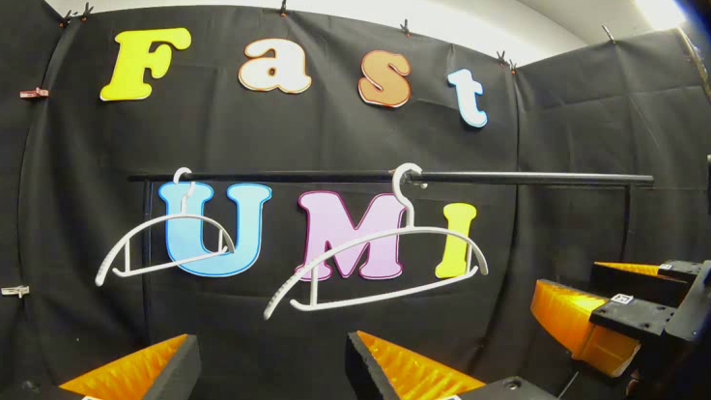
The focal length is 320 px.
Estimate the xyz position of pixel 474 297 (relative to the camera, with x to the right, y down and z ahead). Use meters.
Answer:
(0.497, 0.425, 1.119)

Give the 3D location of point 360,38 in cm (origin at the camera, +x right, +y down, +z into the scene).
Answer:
(5.9, -68.7, 102.8)

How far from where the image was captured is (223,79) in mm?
833

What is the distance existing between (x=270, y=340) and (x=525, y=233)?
1099 millimetres

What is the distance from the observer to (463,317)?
1.099 metres

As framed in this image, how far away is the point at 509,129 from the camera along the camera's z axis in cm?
124.1

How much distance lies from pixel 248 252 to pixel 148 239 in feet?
1.003

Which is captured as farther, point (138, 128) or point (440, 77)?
point (440, 77)

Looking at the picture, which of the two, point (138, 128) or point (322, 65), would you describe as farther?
point (322, 65)

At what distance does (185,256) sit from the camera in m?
0.773

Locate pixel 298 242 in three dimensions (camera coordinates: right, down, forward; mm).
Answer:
(-165, 146, 901)

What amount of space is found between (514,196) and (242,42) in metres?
1.253

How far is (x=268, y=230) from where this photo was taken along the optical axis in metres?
0.870

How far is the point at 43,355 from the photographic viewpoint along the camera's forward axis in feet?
1.613

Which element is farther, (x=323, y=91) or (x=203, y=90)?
(x=323, y=91)

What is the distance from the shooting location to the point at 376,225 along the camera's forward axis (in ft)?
3.176

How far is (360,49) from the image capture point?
1.020m

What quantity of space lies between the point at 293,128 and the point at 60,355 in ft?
3.988

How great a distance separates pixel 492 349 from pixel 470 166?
879mm

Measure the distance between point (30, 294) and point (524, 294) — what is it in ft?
5.996

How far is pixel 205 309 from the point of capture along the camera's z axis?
0.793m
